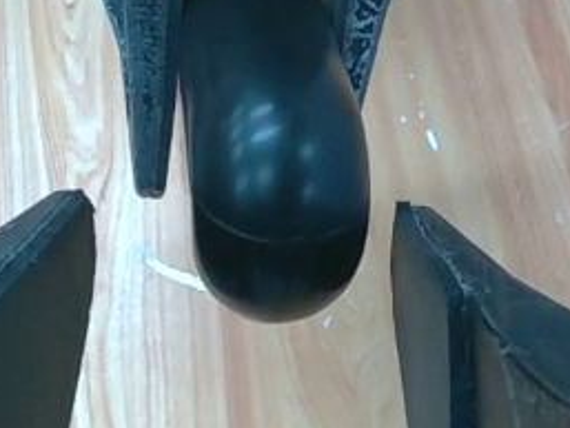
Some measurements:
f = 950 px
Question: What is the distance between the camera and the spot at 415,107? In cm, please. Roughly is fine. Return JSON.
Answer: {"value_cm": 36}

Question: Now determine: the spot at 411,36 or the spot at 296,67, which is farther from the camera? Return JSON.
Answer: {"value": "spot at 411,36"}

Question: What's the depth to the spot at 52,63? In cm, please. Roughly is fine. Return JSON.
Answer: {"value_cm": 37}

Question: Need depth of the spot at 313,185 from the camera. In cm, please. Roughly is fine. Return JSON.
Answer: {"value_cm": 12}

Question: distance from camera to the spot at 253,189? In cm, please. Roughly is fine. Return JSON.
Answer: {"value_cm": 12}

Question: At what distance from the camera does the spot at 542,267 appear? In cm, please. Roughly is fine. Return JSON.
Answer: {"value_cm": 34}

